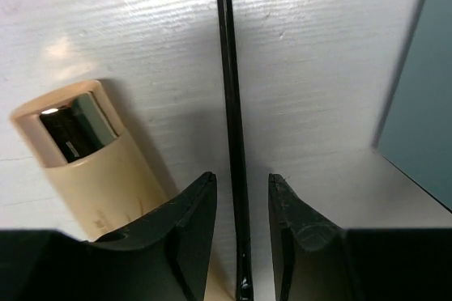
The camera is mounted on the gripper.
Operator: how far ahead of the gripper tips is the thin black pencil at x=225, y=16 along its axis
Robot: 1.6 in
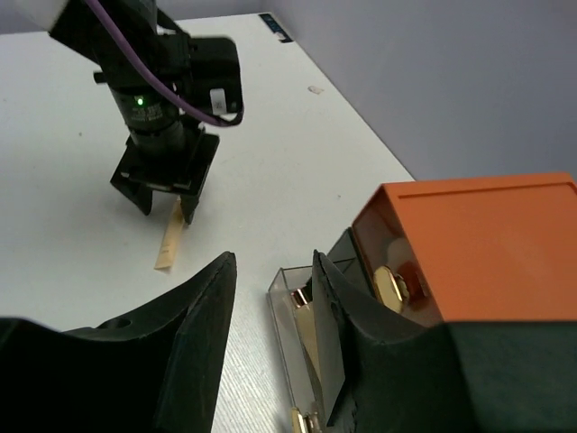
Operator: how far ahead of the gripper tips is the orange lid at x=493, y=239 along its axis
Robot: 3.7 in
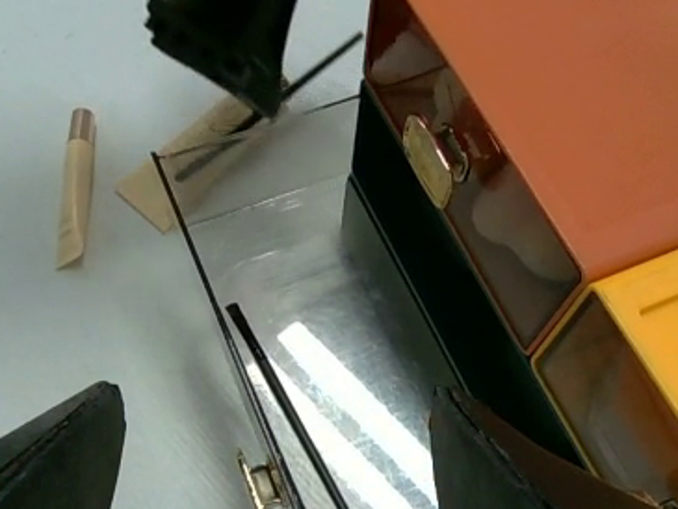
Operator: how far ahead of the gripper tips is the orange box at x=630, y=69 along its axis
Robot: 6.6 in
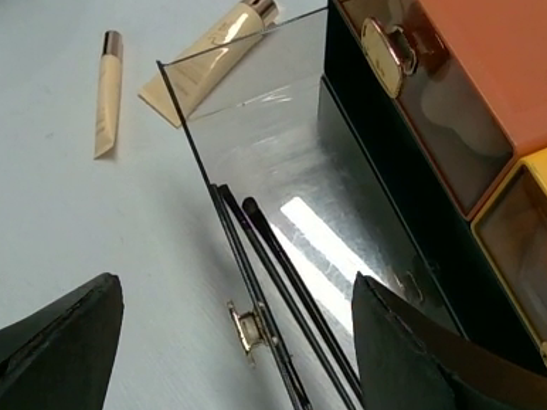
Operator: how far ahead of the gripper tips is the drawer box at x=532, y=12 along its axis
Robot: 5.3 in
